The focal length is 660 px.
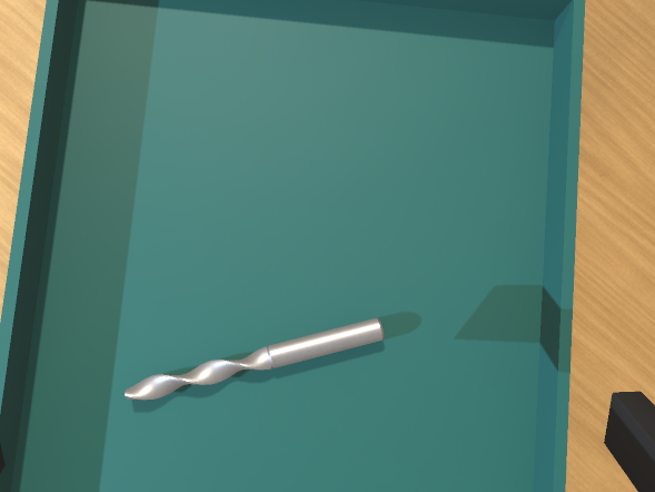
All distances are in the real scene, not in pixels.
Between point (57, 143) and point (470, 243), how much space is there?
11.5 centimetres

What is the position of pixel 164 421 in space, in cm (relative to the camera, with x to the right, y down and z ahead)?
(-4.2, 4.5, 17.1)

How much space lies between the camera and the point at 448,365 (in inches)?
6.95

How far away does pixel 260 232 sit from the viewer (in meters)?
0.18

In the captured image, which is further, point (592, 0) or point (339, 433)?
point (592, 0)

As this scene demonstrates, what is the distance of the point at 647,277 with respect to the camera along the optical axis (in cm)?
18.6

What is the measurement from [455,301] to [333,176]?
1.86 inches

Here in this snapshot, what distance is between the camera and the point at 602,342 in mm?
183

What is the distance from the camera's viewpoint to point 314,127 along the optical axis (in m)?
0.18

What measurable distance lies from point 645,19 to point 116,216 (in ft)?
0.53

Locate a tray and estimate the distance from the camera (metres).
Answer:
(279, 222), 0.179 metres

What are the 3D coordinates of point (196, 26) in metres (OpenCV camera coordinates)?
(-0.037, -0.061, 0.185)

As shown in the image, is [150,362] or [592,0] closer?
[150,362]

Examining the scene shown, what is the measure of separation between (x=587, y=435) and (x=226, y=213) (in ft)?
0.38

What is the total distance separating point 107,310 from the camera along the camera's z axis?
174 millimetres

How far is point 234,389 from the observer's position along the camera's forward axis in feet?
0.57

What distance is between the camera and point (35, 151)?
0.542ft

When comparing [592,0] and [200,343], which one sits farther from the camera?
[592,0]
